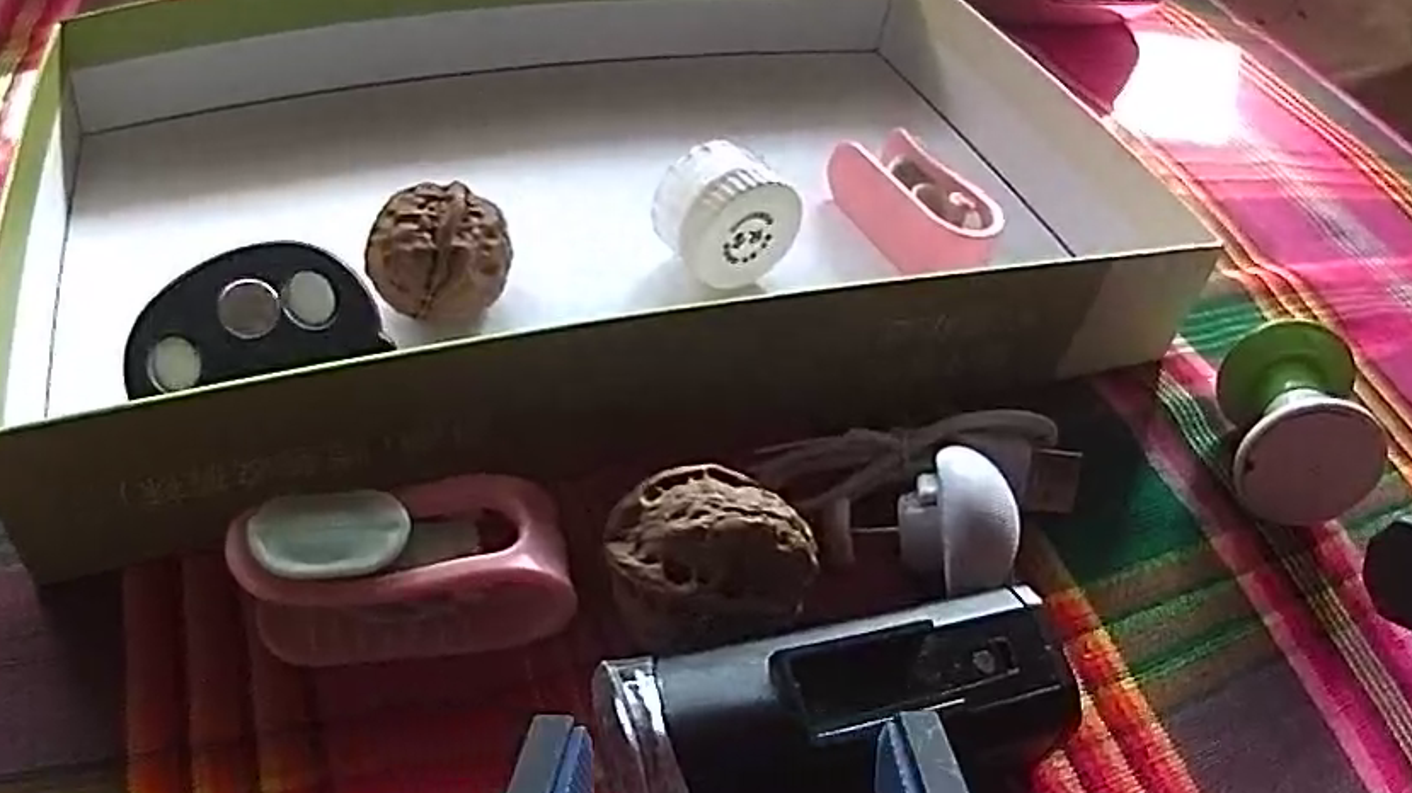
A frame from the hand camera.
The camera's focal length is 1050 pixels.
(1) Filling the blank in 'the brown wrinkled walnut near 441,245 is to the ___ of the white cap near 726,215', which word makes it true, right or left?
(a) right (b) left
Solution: (b)
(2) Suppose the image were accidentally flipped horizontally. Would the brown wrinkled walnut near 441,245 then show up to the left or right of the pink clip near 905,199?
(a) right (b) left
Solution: (a)
